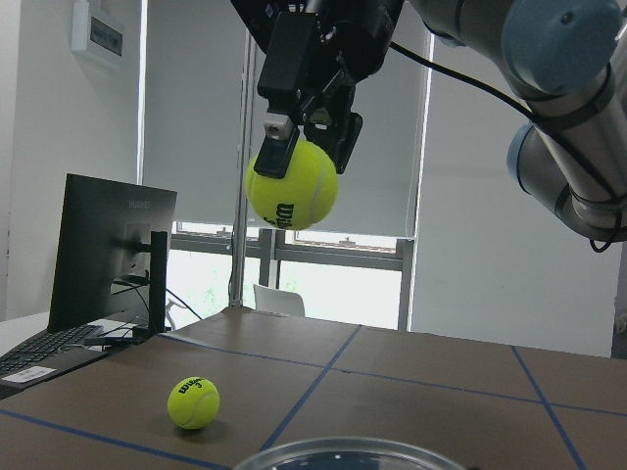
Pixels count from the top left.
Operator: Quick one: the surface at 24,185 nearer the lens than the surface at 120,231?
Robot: No.
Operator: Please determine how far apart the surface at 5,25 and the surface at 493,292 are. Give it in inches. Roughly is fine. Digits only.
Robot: 103
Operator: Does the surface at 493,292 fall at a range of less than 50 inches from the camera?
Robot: No.
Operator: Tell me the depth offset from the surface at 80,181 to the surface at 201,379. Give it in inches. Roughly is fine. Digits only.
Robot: -11
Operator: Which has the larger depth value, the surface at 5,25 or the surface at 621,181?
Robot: surface at 5,25
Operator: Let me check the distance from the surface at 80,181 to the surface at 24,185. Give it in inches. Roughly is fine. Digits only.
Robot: 59
